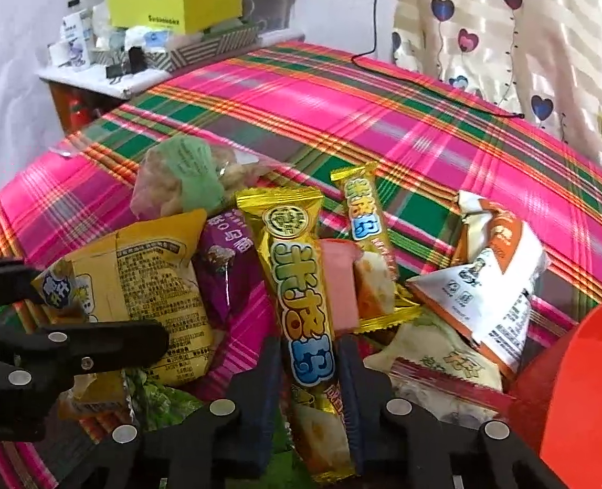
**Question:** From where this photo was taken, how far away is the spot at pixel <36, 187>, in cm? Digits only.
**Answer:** 24.7

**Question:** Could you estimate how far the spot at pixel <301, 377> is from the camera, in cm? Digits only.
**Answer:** 10.8

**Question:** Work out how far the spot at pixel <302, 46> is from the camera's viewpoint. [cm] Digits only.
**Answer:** 54.4

